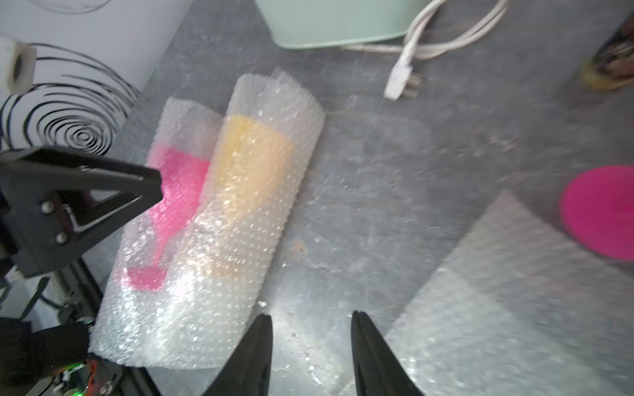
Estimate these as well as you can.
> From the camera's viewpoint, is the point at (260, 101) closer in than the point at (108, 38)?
yes
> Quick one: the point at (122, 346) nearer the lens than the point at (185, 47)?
yes
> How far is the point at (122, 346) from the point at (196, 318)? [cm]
11.6 centimeters
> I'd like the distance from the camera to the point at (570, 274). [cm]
18.9 centimeters
